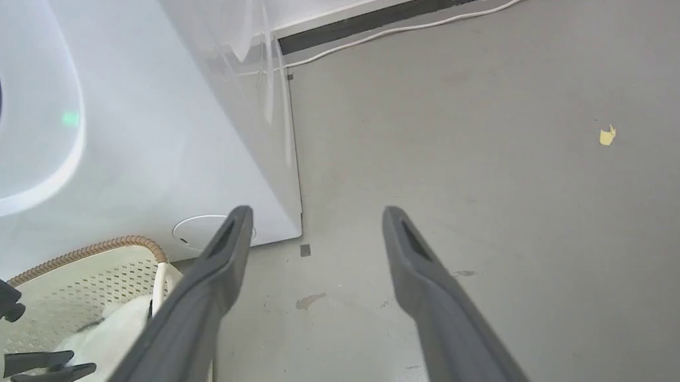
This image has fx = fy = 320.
**Question:** Who's farther from the camera here, the toy at (x=107, y=340) or the yellow scrap at (x=606, y=136)? Answer in a sentence.
**Answer:** It would be the yellow scrap.

**Question:** Find the depth of pixel (x=187, y=337). Answer in millimetres. No need to be exact. Answer in a sentence.
**Answer:** It's about 62mm away.

**Question:** Can you tell how far pixel (x=119, y=172) is from the camera in millimetres? No need to be exact. Answer in a sentence.
**Answer:** It's 306mm away.

**Question:** Give me the direct distance from the toy at (x=107, y=340) to the yellow scrap at (x=606, y=136). Answer in millimetres. No need to be exact. Tell me briefly.
**Answer:** About 765mm, straight-line.

**Question:** Out of pixel (x=569, y=94) and pixel (x=190, y=318), which is closer in? Tell me briefly.
**Answer:** Pixel (x=190, y=318), it seems.

